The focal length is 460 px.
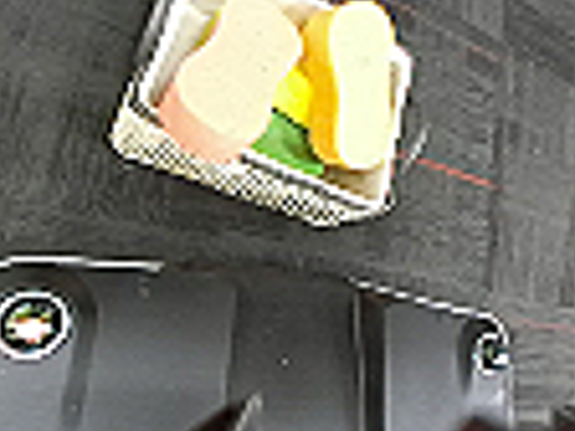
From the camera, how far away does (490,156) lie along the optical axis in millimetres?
1066

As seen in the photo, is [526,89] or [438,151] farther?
[526,89]

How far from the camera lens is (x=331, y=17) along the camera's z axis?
615mm

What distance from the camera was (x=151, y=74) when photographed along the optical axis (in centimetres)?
55.6

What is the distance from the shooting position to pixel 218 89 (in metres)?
0.527

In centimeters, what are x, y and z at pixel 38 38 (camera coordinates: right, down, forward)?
(-34.6, -24.8, 66.8)

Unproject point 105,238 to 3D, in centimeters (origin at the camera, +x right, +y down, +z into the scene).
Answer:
(-26.1, 3.3, 68.0)

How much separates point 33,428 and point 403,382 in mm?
386

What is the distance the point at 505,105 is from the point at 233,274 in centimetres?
89.7

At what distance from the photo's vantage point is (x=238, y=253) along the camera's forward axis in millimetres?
768

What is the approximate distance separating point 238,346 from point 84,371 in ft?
0.532

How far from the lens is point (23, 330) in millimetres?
377

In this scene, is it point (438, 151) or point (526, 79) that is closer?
point (438, 151)

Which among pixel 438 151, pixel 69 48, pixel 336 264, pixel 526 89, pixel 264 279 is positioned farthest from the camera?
pixel 526 89

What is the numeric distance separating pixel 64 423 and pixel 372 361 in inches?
13.19

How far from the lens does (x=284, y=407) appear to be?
0.518 metres

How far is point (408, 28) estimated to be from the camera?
0.992 meters

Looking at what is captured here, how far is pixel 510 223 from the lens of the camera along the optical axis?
3.522ft

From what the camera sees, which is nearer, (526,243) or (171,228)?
(171,228)

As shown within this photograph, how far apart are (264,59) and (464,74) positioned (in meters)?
0.664

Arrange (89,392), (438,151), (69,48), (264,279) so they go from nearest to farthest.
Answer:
(89,392) → (264,279) → (69,48) → (438,151)

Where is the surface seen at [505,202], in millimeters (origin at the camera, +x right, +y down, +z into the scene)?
(524, -31, 1073)

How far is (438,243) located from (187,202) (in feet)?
1.767
